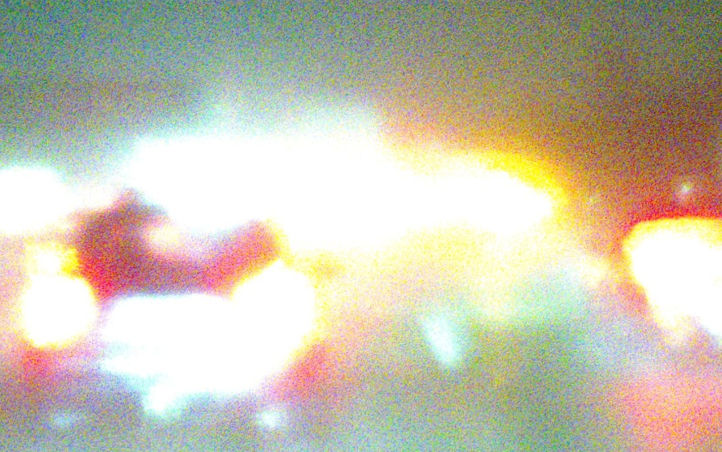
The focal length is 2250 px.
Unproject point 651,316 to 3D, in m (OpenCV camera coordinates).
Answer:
(2.29, 0.71, 17.63)

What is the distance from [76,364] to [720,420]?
4.40 meters

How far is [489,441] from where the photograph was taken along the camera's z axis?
12802 millimetres

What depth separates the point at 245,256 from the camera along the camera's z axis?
11.5 metres

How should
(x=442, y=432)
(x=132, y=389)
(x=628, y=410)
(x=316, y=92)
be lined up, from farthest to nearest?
(x=316, y=92) → (x=628, y=410) → (x=442, y=432) → (x=132, y=389)

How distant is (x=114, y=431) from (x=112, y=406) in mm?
129

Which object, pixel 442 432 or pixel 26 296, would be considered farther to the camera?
pixel 442 432

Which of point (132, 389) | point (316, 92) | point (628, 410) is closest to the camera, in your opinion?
point (132, 389)

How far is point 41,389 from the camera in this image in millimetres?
11454

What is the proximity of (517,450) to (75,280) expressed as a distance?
275cm

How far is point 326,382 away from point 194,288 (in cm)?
82

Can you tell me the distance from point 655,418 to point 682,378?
116 inches

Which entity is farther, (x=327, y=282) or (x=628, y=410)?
(x=628, y=410)

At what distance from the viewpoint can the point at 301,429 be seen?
37.3ft

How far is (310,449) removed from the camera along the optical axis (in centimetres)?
1152

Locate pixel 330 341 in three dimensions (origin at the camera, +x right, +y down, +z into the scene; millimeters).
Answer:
(-156, 585, 11516)

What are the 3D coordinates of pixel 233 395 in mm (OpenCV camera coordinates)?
(-640, 847, 11323)

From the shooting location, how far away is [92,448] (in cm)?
1156

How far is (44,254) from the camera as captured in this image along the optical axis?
1150 centimetres

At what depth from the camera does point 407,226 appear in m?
65.9

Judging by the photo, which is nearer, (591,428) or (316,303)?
(316,303)

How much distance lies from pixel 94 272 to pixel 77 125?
74 centimetres

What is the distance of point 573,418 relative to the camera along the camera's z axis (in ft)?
46.1
